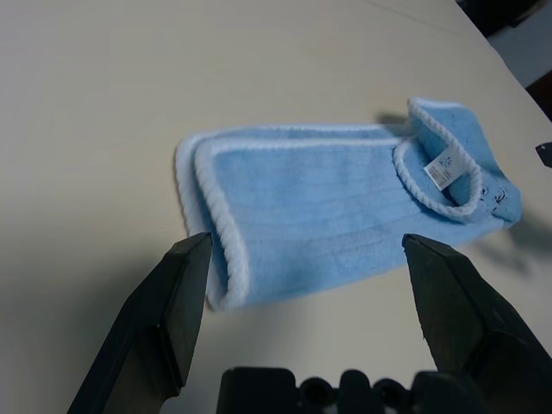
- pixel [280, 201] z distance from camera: 194 millimetres
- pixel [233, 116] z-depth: 233 millimetres
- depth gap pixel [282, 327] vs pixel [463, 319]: 101 millimetres
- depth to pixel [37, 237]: 147 millimetres
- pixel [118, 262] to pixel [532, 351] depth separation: 89 millimetres
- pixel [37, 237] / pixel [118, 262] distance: 35 millimetres
